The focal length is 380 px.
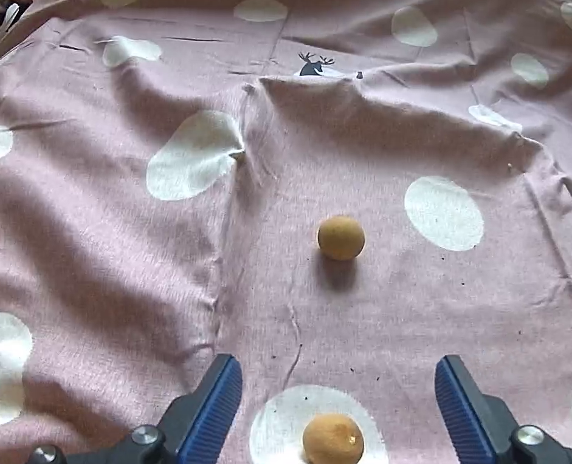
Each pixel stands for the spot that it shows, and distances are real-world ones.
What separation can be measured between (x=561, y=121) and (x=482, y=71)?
0.147 m

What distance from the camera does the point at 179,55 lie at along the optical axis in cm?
33.4

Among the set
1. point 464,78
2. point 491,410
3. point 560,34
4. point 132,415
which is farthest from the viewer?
point 560,34

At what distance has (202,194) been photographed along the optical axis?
0.653 feet

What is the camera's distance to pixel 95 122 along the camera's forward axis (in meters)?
0.254

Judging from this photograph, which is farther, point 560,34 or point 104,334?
point 560,34

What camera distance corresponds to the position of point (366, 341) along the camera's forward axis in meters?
0.191

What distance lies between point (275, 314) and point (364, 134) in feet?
0.529

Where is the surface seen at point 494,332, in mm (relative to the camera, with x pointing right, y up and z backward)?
(130, -62, -202)

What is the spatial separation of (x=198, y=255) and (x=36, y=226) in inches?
4.34

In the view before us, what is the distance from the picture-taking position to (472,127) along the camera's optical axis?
291mm

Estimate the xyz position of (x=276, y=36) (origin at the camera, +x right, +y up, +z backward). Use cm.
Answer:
(-1.8, 22.3, -38.5)

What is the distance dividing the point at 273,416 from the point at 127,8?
48.6 centimetres

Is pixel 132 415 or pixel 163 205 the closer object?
pixel 132 415

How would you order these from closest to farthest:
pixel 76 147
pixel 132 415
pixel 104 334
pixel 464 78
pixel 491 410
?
pixel 491 410 → pixel 132 415 → pixel 104 334 → pixel 76 147 → pixel 464 78

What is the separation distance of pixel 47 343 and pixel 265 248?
0.444 ft

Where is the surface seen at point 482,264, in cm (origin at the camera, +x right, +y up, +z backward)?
(13.8, -2.1, -23.5)

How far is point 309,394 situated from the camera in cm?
16.9

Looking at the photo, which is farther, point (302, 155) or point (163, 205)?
point (302, 155)

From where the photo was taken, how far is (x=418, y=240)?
0.241 metres

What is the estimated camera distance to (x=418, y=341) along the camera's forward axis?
0.194m

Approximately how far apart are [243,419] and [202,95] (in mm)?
202

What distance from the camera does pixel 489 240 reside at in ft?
0.825
